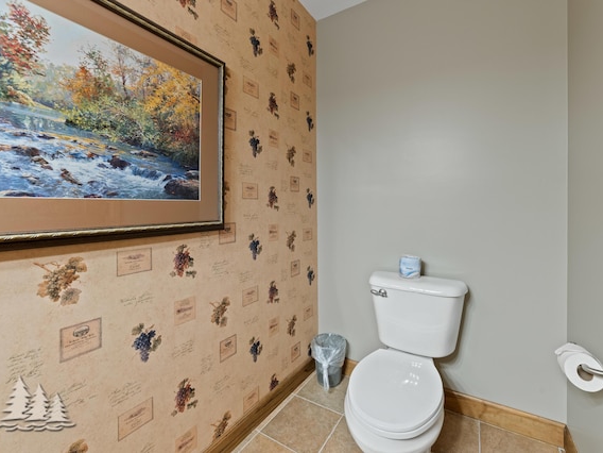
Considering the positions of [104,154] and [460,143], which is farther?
[460,143]

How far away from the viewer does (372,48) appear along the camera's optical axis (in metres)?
1.73

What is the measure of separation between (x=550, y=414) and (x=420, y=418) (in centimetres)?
87

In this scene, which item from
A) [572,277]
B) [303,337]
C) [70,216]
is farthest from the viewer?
[303,337]

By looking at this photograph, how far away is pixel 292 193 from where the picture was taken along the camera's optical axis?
175 cm

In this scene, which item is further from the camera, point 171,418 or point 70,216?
point 171,418

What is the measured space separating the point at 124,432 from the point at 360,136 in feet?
5.88

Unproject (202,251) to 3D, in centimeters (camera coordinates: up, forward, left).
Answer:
(-11, 121, 42)

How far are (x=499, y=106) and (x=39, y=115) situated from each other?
5.99 feet

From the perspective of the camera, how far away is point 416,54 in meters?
1.59

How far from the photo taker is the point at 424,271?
1.59 metres

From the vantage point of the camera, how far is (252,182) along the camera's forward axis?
1441mm

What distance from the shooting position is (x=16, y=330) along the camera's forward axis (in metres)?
0.75

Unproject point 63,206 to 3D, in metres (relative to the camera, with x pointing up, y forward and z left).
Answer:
(0.05, 0.81, 0.66)

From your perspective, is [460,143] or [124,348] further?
[460,143]

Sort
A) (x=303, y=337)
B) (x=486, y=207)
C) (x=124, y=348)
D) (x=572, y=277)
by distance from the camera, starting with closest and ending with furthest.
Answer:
1. (x=124, y=348)
2. (x=572, y=277)
3. (x=486, y=207)
4. (x=303, y=337)

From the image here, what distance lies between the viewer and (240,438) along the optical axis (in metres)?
1.39

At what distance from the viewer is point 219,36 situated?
125 centimetres

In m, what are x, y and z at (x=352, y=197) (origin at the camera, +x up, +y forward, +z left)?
(0.19, 1.83, -0.34)

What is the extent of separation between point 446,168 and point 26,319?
1790mm

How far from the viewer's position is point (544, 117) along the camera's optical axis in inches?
51.0

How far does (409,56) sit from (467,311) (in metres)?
1.47

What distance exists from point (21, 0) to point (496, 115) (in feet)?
5.95
